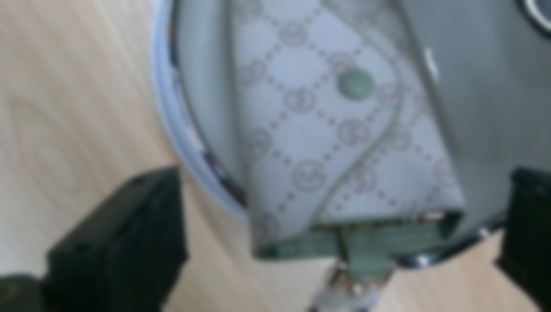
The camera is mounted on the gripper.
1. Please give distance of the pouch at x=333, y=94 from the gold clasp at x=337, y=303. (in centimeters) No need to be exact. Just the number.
6
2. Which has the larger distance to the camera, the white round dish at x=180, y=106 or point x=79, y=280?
white round dish at x=180, y=106
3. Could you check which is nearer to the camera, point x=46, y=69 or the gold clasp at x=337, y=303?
gold clasp at x=337, y=303
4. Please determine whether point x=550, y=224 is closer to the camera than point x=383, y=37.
Yes.
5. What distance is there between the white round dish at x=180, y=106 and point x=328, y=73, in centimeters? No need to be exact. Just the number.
4
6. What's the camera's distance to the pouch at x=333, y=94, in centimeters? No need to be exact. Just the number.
12
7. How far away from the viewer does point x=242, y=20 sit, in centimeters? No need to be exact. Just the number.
14
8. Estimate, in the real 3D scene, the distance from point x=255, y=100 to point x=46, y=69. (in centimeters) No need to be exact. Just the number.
11
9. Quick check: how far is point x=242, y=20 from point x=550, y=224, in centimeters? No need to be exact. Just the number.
10
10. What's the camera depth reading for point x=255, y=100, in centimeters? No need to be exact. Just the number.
12
